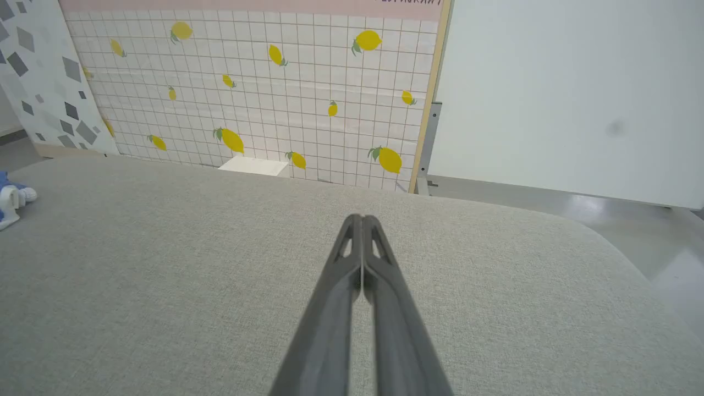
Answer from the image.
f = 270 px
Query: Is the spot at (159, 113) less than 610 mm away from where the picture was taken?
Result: No.
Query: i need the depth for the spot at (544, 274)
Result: 12.5 in.
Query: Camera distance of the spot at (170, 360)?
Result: 8.4 in.
